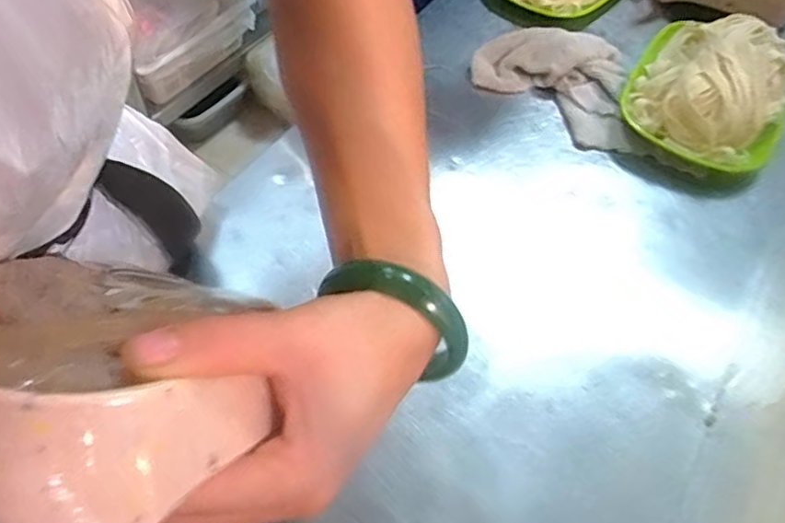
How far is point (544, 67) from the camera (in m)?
0.504
